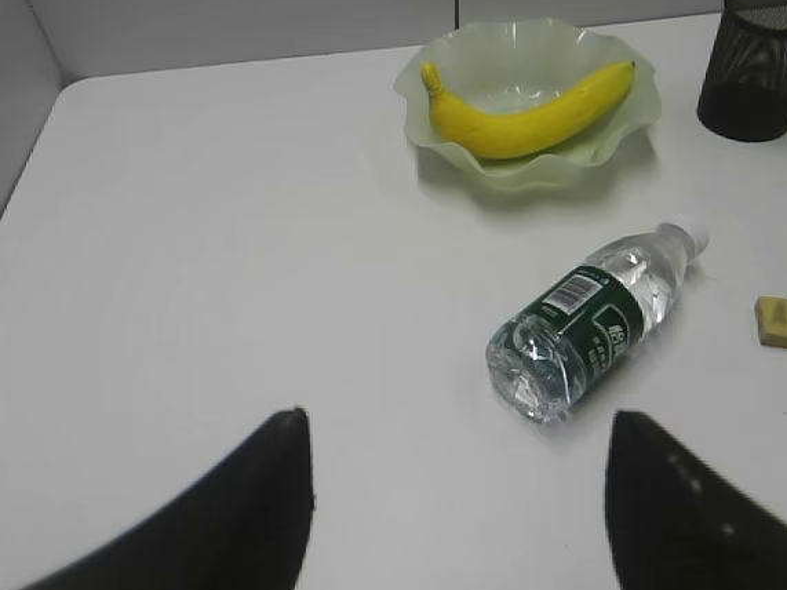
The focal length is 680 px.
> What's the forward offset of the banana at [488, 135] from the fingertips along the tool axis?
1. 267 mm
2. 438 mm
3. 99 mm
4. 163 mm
2. 438 mm
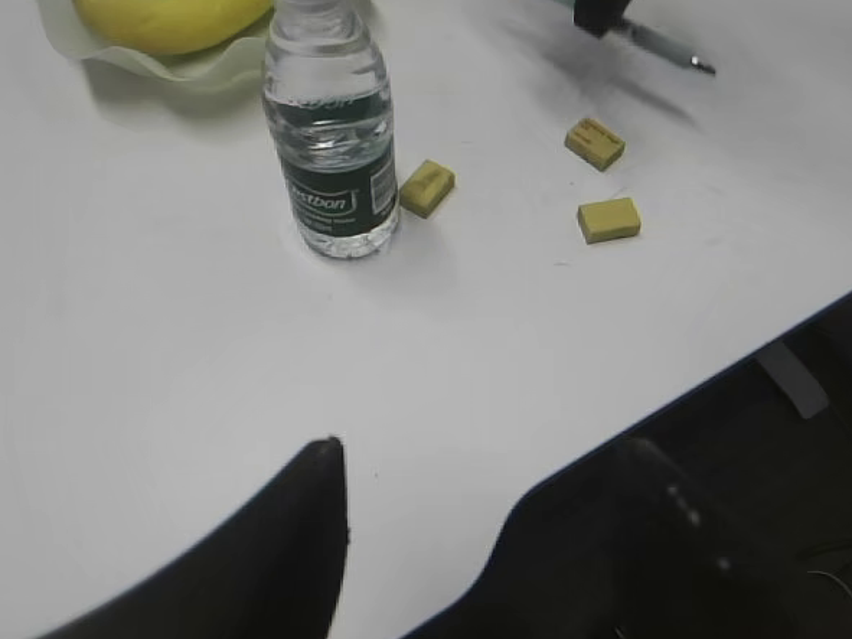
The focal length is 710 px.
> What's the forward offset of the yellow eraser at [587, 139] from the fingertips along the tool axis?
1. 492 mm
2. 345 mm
2. 345 mm
